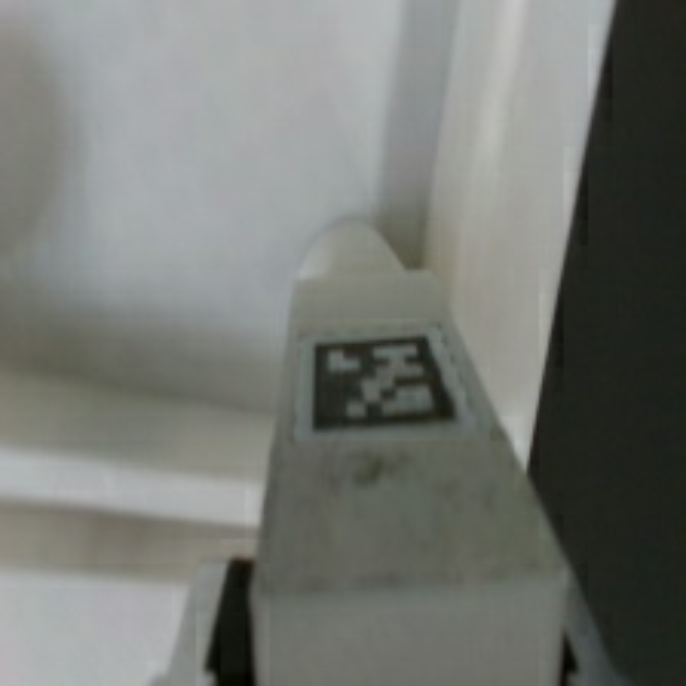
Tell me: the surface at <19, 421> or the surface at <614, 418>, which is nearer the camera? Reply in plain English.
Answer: Out of the surface at <19, 421> and the surface at <614, 418>, closest to the camera is the surface at <19, 421>.
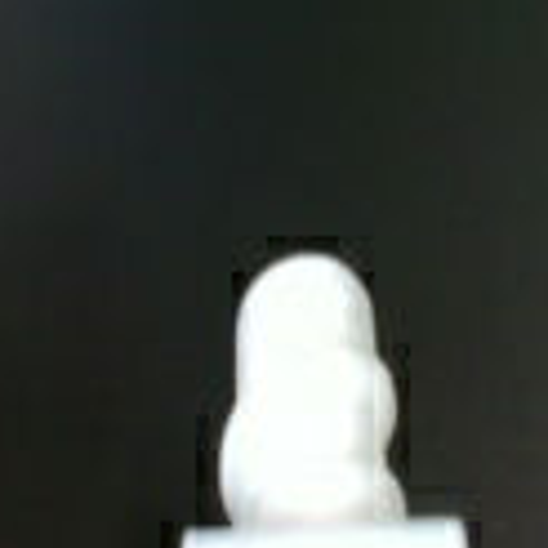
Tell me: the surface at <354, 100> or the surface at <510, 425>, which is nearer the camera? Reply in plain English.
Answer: Out of the surface at <354, 100> and the surface at <510, 425>, closest to the camera is the surface at <510, 425>.
